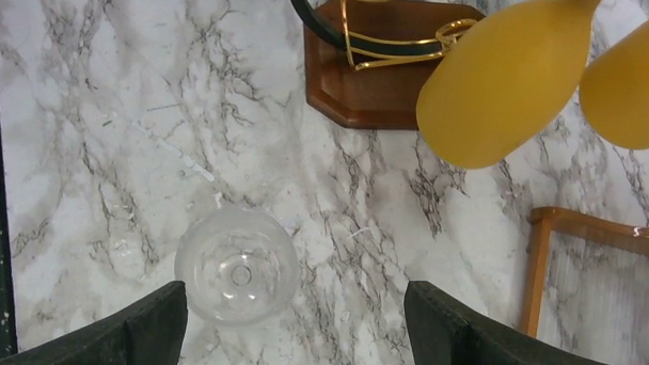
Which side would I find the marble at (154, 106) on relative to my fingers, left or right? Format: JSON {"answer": "left"}
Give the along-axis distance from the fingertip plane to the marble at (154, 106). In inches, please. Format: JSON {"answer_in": 10.2}
